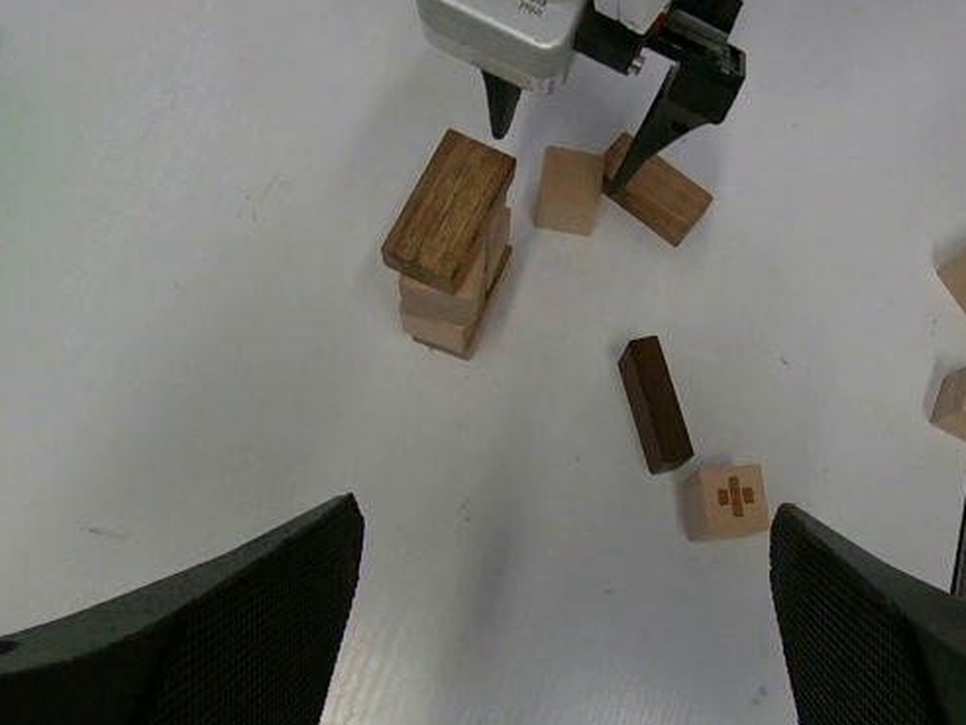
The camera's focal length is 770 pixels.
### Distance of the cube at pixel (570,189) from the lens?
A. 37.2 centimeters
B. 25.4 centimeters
A

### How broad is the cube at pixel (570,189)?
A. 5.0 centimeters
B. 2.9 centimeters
B

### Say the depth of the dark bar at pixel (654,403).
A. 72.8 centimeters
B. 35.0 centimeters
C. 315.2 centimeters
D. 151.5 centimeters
B

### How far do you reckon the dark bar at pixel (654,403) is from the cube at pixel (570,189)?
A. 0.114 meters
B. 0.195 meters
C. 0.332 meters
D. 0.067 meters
A

